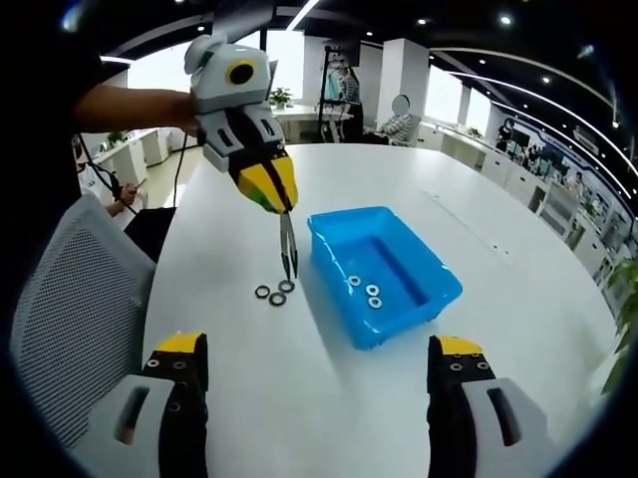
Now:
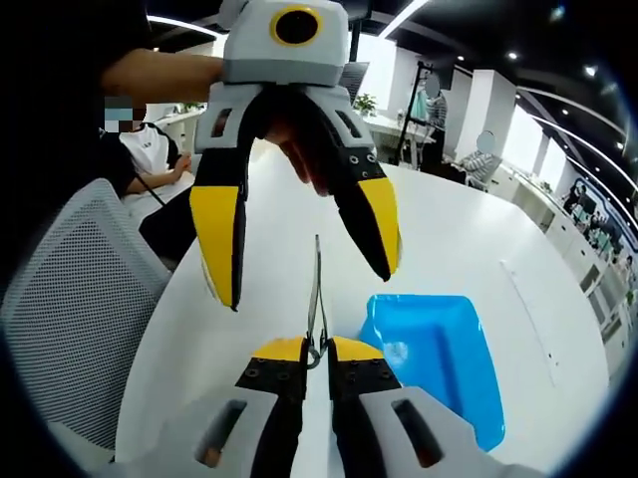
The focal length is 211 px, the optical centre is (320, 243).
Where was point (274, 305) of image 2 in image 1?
[245, 253]
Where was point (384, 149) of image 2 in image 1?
[305, 135]
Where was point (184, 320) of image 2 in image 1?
[179, 287]
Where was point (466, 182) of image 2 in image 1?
[388, 144]
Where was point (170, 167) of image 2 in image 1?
[116, 199]
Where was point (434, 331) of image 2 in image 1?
[372, 241]
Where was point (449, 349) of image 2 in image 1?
[389, 249]
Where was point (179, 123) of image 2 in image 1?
[109, 161]
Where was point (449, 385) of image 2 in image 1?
[400, 273]
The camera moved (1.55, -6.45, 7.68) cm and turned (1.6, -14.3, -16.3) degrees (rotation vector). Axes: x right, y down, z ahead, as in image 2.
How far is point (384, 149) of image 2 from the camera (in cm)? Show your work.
Same point in image 1: (305, 135)
Lens distortion: too large to triangulate
Estimated depth ≈ 246.6 cm
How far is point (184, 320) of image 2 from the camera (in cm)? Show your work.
Same point in image 1: (179, 287)
Lens distortion: too large to triangulate
Estimated depth ≈ 18.1 cm
